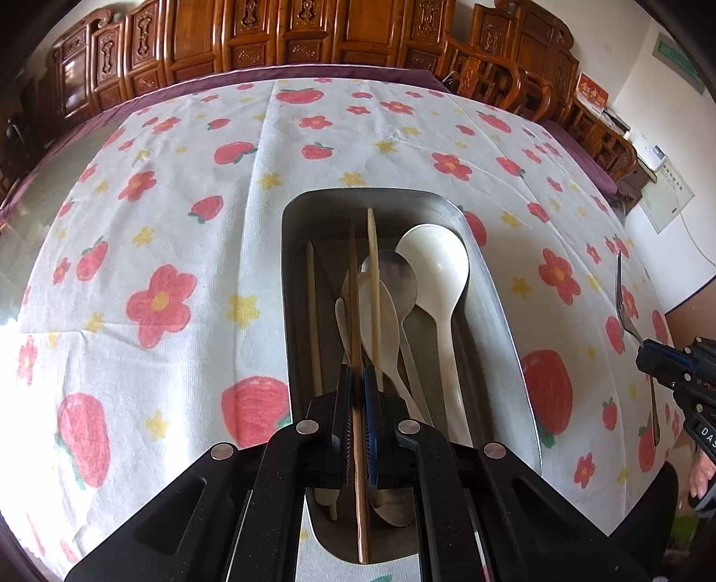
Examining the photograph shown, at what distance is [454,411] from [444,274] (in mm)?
94

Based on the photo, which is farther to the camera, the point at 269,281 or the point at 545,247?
the point at 545,247

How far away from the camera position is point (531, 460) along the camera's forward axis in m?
0.113

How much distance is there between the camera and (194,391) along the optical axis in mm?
153

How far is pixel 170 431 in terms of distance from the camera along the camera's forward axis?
137mm

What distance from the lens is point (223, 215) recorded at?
219mm

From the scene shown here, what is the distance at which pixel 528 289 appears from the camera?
0.229 metres

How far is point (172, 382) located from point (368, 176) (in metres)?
0.257

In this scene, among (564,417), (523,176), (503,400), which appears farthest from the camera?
(523,176)

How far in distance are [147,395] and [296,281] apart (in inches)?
5.48

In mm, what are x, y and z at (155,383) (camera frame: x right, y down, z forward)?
(-141, 55, 149)

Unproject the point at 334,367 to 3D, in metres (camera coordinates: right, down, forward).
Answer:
(-0.014, 0.040, 0.171)

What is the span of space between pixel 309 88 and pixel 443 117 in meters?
0.241

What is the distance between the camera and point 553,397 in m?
0.183

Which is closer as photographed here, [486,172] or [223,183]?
[223,183]

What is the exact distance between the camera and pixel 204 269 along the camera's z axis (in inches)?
7.59

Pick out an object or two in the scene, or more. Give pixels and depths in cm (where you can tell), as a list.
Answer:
- grey metal utensil tray [489, 288]: 15.6 cm
- white spoon [436, 268]: 19.0 cm
- wooden chopstick [353, 286]: 17.4 cm
- fork [621, 310]
- metal spoon [396, 278]: 18.7 cm

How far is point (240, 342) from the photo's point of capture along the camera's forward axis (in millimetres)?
173
